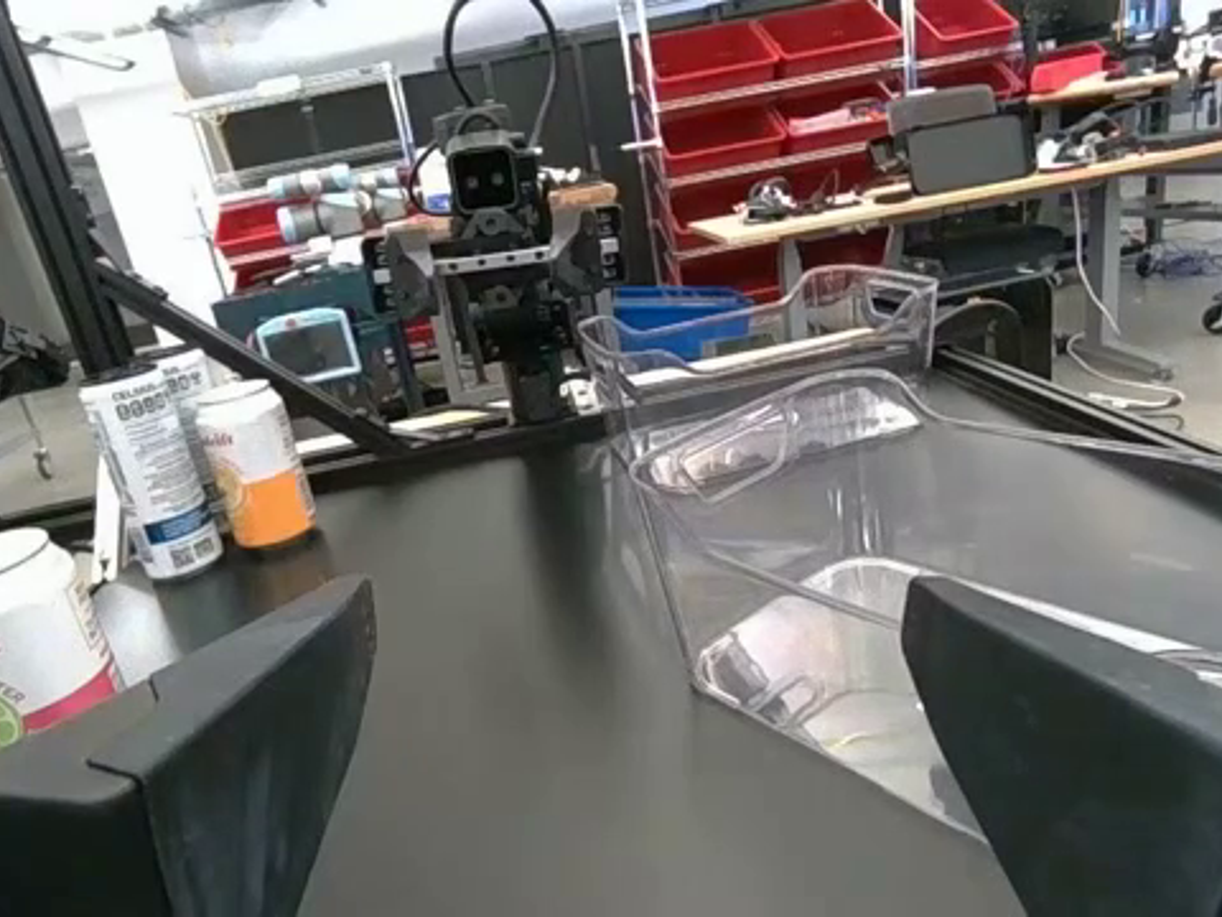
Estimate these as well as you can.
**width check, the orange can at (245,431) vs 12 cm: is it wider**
no

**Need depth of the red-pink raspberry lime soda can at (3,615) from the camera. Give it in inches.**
13.2 in

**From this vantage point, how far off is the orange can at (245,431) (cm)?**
59.0 cm

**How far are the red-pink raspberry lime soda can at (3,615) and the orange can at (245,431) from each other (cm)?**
26.9 cm

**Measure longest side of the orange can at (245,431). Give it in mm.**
124 mm

